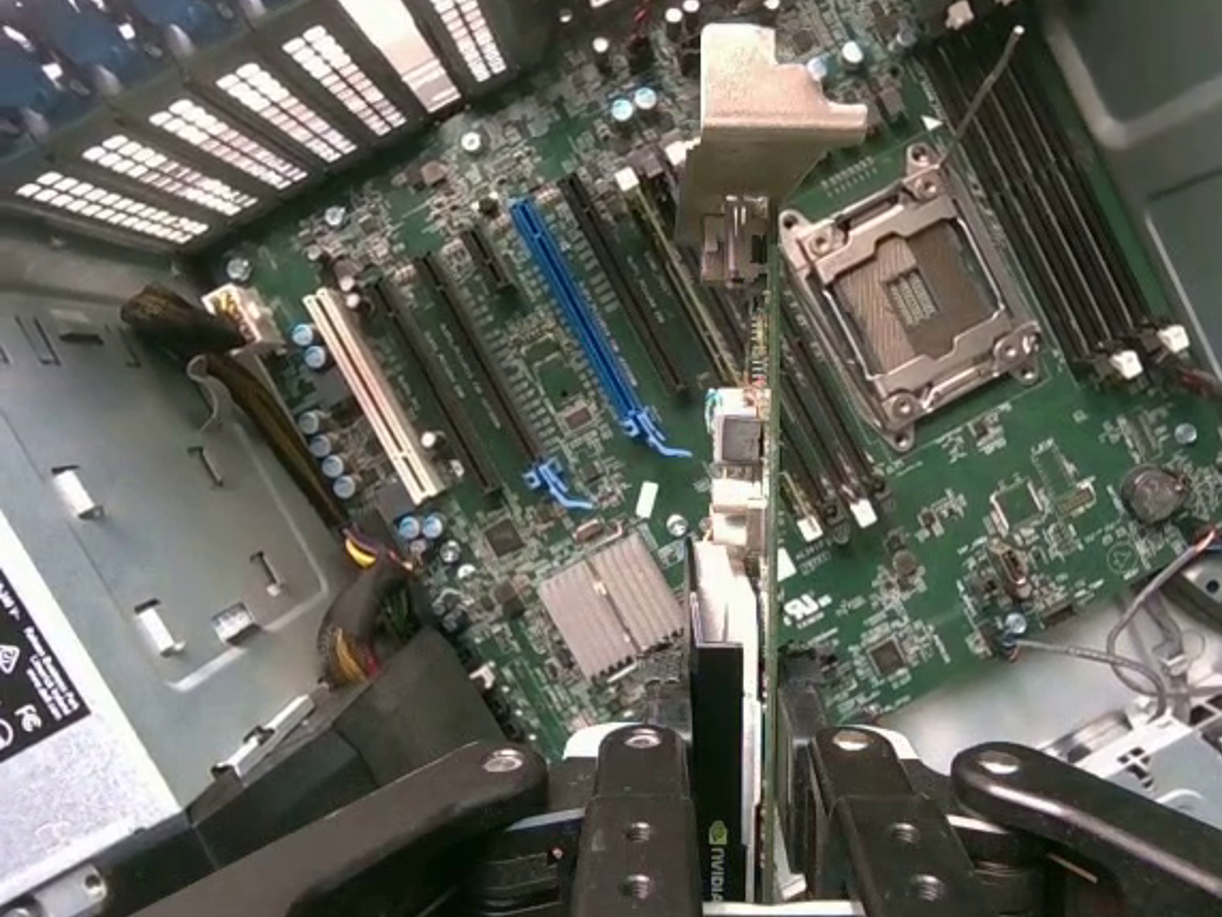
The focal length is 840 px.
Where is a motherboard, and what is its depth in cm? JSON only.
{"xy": [505, 353], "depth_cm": 32.1}
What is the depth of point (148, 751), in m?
0.182
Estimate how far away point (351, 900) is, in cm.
8.1
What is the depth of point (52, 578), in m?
0.182
